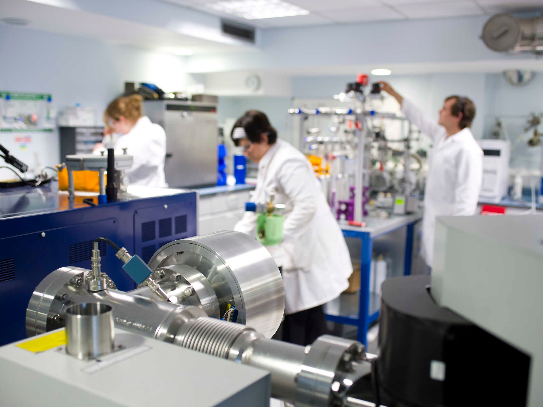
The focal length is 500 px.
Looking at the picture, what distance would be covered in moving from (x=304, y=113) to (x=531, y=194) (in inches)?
101

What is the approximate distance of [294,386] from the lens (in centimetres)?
57

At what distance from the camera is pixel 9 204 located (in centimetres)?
146

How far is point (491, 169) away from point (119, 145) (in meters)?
2.92

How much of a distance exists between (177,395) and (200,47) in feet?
14.9

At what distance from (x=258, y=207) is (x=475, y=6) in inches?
96.6

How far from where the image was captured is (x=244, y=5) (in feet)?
12.6

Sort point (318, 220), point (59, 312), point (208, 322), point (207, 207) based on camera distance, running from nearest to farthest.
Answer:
point (208, 322)
point (59, 312)
point (318, 220)
point (207, 207)

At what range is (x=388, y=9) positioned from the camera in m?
3.81

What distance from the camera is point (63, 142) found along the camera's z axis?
4.03 metres

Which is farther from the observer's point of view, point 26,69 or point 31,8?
point 26,69

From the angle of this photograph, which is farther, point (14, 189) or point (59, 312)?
point (14, 189)

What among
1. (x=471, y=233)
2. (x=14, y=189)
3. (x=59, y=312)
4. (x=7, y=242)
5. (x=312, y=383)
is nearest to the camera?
(x=471, y=233)

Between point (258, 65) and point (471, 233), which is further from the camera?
point (258, 65)

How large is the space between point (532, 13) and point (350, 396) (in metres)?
4.05

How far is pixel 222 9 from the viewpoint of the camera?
396cm

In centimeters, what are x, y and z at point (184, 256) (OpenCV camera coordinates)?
(-15, 9, 88)

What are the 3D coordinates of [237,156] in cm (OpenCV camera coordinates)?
(-34, -47, 492)

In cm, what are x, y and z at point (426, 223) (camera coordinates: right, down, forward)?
(113, 15, 361)

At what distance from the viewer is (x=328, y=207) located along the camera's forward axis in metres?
2.77

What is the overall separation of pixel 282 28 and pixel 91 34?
1.71m

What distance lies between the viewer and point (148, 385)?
0.52 meters

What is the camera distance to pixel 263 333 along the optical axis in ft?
2.93
